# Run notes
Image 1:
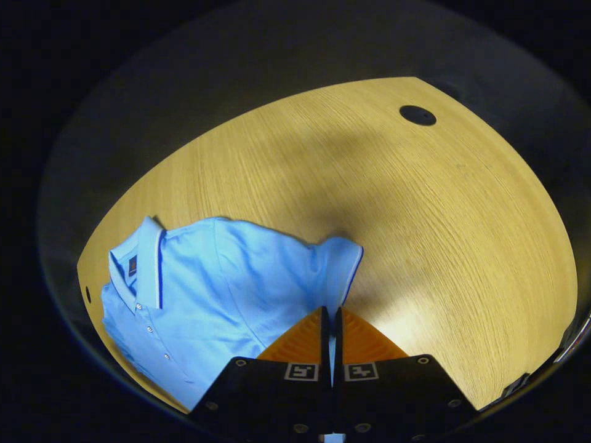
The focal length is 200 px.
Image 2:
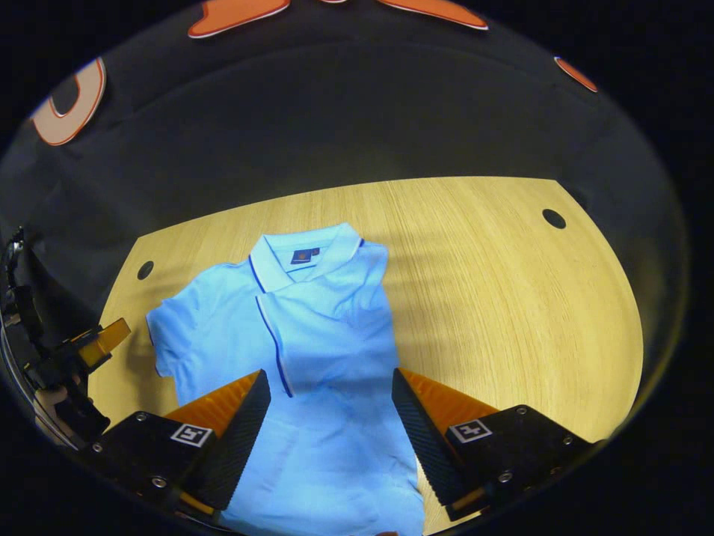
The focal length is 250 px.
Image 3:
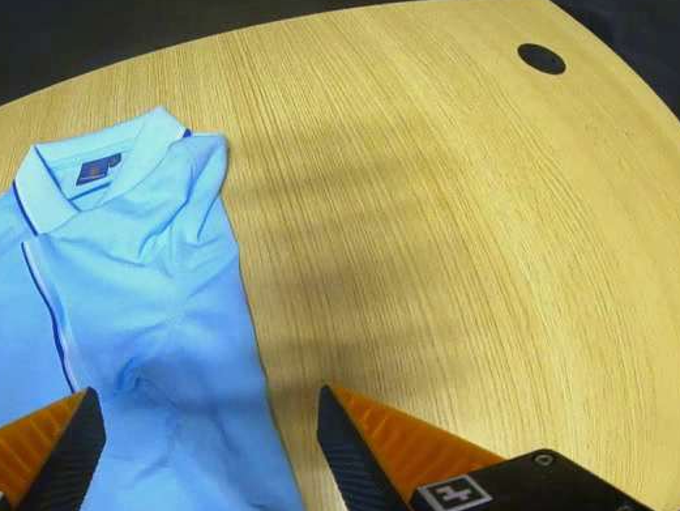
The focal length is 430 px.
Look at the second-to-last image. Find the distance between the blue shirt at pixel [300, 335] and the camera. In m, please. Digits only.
0.254
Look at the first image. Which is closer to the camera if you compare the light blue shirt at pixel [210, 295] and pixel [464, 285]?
pixel [464, 285]
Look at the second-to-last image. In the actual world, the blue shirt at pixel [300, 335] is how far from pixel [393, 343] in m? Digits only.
0.104
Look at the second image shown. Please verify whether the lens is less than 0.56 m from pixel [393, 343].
yes
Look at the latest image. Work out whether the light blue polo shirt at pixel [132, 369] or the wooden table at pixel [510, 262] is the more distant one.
wooden table
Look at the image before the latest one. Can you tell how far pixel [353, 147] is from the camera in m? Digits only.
0.352
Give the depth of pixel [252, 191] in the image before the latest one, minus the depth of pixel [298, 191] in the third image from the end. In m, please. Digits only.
0.235
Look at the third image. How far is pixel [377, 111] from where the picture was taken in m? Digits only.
0.325
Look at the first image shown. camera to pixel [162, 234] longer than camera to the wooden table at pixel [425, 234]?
yes
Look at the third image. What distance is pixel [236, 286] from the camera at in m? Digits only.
0.253
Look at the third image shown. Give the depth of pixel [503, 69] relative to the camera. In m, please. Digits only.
0.356
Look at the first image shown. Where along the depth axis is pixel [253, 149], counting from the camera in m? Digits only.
0.220
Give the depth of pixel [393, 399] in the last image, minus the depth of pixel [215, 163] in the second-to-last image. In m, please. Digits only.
-0.111
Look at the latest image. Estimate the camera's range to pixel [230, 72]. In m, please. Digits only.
0.354
